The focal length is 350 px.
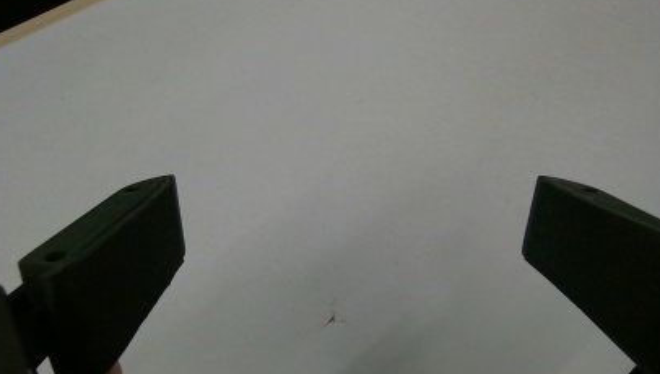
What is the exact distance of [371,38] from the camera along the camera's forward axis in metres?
0.256

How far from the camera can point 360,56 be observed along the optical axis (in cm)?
24.7

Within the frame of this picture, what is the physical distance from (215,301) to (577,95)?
0.743 ft

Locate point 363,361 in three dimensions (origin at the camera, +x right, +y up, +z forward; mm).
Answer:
(14, -72, 146)

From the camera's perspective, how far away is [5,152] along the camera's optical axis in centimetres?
25.1

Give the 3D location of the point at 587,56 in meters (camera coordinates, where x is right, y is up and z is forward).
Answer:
(0.158, 0.081, 0.216)

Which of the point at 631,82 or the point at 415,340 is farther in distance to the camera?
the point at 631,82

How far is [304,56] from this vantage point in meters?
0.256

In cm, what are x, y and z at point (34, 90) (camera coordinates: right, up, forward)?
(-24.6, 8.1, 28.8)

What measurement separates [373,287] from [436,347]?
1.39 inches

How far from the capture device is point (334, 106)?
22.5 centimetres

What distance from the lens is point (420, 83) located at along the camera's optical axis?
8.83 inches

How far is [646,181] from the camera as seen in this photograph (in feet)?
0.551

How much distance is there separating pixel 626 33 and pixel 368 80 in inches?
6.45

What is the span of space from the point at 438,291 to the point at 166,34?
11.73 inches

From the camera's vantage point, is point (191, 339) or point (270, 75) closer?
point (191, 339)

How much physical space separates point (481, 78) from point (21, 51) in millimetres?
404

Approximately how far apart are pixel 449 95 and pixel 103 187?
0.729 feet

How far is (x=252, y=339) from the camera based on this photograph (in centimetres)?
15.7

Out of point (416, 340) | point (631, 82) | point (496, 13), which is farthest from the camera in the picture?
point (496, 13)

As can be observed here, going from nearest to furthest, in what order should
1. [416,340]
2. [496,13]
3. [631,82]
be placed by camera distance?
[416,340] → [631,82] → [496,13]

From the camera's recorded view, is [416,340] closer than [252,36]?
Yes

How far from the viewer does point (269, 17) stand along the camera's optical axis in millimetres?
291
